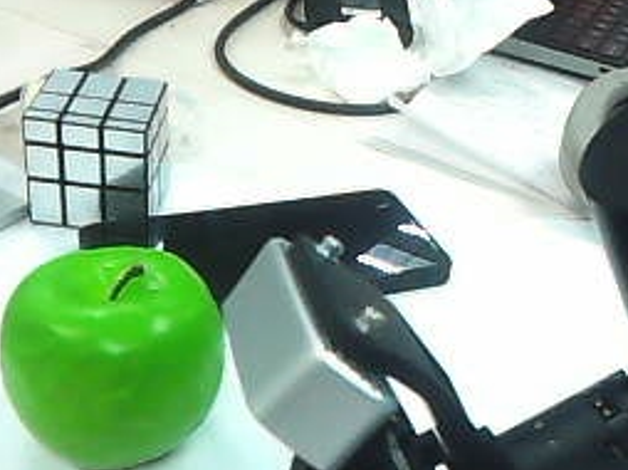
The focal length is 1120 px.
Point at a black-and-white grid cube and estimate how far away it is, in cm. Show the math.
Pixel: (92, 127)
Edge pixels: (85, 223), (102, 75)
Span in pixels = sqrt((102 - 85)**2 + (223 - 75)**2) = 149 px
Real span ~ 7.4 cm
Distance from the camera = focal length * real span / span in pixels = 1120 * 7.4 / 149 = 55.6 cm
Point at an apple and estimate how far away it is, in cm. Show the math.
Pixel: (110, 330)
Edge pixels: (112, 248), (112, 468)
Span in pixels = 468 - 248 = 220 px
Real span ~ 8.0 cm
Distance from the camera = focal length * real span / span in pixels = 1120 * 8.0 / 220 = 40.7 cm
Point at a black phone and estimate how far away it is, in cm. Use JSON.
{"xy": [389, 248], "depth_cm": 55.3}
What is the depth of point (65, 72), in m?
0.558
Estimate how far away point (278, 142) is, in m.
0.653
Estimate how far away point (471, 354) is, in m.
0.510
